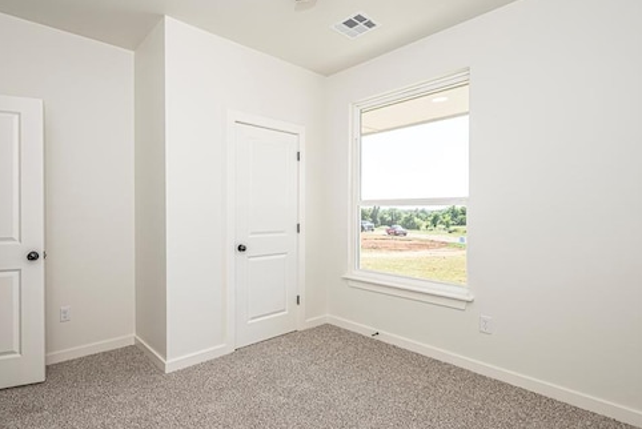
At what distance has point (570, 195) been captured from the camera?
8.24ft

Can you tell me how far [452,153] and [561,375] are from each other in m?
1.71

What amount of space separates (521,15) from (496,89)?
0.49 m

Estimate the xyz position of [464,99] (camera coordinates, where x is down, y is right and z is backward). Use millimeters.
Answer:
(-933, 1135, -3132)

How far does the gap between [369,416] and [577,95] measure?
7.68 ft

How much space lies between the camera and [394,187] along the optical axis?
3.56 metres

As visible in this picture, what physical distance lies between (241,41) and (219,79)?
41 cm

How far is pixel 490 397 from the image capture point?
253 cm

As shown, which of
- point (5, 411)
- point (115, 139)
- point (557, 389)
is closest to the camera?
point (5, 411)

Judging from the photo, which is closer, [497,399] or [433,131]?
[497,399]

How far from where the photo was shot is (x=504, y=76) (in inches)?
109

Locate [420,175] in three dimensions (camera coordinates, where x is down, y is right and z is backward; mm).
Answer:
(-348, 852, -3378)

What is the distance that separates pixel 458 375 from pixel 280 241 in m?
1.83

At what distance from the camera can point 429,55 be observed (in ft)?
10.4

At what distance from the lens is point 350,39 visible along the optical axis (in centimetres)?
316

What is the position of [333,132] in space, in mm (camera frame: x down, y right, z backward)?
(-869, 112, -3961)

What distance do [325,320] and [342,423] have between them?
1869 millimetres

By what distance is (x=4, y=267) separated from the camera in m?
2.29

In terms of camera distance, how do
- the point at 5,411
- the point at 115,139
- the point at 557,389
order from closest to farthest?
the point at 5,411, the point at 557,389, the point at 115,139

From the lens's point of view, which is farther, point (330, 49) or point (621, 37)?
point (330, 49)

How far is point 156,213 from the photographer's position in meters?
2.82

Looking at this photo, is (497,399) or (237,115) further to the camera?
(237,115)

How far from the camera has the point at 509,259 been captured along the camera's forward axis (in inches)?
109
